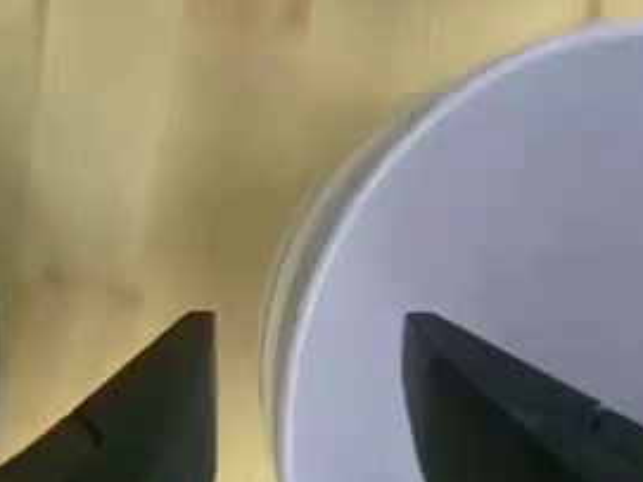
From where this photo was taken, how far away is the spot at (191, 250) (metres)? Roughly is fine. Maybe 0.26 m.
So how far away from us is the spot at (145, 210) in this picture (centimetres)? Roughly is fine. It's 25 cm away.
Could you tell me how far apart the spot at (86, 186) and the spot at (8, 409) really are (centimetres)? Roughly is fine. Around 8 cm.
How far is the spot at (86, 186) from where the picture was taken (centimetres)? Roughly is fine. Maybe 25 cm.
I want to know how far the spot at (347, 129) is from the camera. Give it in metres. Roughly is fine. 0.27 m from the camera.
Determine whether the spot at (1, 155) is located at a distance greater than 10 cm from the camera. yes
